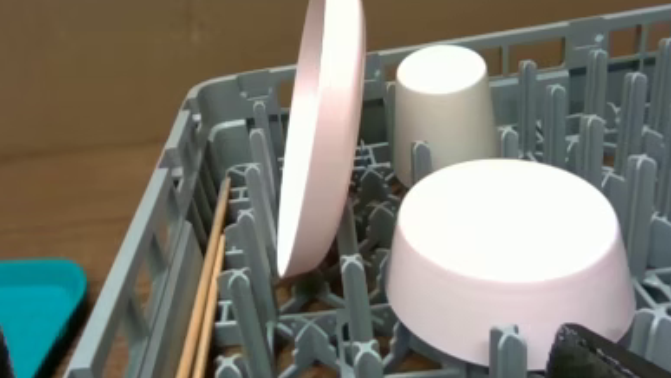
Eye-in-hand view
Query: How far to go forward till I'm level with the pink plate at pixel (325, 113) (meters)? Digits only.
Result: 0.164
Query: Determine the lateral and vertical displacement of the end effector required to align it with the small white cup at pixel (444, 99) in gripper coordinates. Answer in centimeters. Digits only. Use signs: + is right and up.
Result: (+10.3, -4.8)
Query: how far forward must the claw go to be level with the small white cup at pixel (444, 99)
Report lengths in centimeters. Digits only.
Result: 25.9
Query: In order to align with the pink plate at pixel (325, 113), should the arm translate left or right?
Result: right
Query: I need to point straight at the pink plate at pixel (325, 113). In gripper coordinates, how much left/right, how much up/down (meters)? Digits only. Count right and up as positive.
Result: (+0.021, -0.020)
